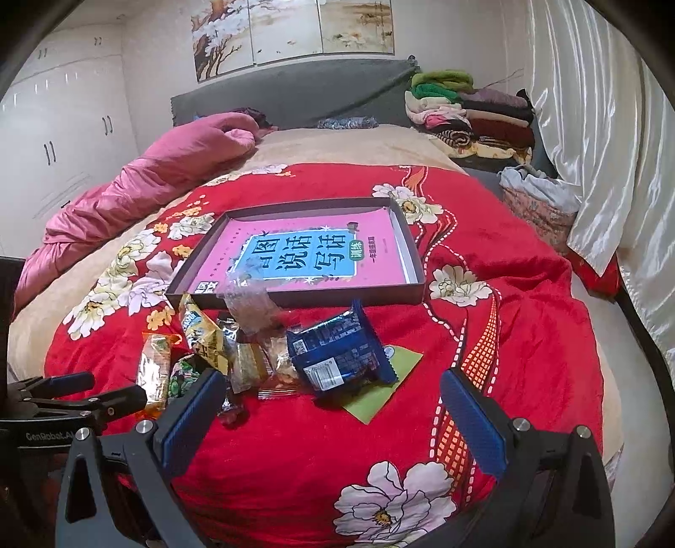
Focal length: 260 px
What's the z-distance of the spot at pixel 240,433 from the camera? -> 185 mm
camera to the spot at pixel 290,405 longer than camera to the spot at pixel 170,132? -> No
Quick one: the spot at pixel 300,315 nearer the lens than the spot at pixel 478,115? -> Yes
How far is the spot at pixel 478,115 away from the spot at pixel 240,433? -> 1930 mm
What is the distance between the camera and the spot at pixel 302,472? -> 162 mm
